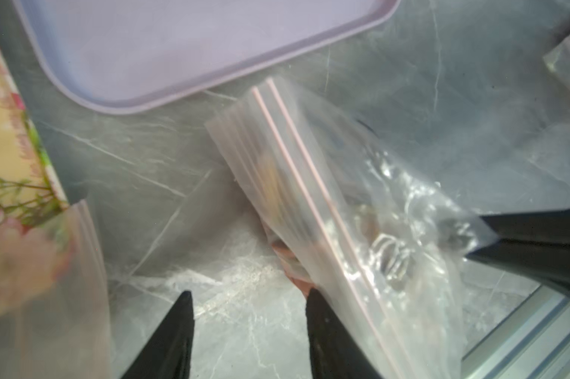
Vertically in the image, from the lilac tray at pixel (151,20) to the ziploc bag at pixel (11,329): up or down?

down

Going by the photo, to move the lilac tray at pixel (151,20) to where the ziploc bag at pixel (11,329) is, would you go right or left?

left

